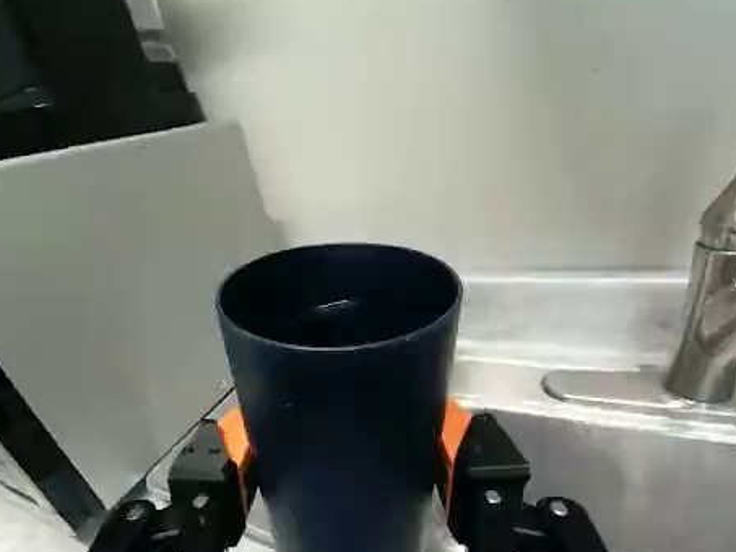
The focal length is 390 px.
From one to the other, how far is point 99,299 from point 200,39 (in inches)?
15.69

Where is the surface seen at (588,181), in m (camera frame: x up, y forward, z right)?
(0.097, 0.442, 0.232)

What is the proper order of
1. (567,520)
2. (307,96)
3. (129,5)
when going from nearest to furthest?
(567,520) < (129,5) < (307,96)

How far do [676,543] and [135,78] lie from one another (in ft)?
2.322

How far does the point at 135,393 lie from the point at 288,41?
442 mm

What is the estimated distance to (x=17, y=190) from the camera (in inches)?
10.73

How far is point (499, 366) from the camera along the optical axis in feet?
1.575

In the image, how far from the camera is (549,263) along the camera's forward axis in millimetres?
483

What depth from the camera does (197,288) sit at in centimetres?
42.2

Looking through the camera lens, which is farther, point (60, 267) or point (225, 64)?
point (225, 64)

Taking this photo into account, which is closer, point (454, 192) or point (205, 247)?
point (205, 247)

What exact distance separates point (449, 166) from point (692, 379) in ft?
1.067

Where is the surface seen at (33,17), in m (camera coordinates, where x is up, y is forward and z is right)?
(0.208, 0.318, -0.269)

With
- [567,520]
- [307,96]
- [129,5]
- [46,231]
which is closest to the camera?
[567,520]

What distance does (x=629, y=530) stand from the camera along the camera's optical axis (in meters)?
0.381

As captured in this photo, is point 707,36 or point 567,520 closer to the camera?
point 567,520

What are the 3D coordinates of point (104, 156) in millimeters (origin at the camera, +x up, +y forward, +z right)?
(101, 334, -226)

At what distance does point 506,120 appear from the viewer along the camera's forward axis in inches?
17.78

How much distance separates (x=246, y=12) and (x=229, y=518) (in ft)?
1.877

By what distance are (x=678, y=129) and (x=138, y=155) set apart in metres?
0.506

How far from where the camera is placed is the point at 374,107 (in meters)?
0.497

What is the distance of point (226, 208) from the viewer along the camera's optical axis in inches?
18.46

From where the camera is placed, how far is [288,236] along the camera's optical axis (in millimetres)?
603
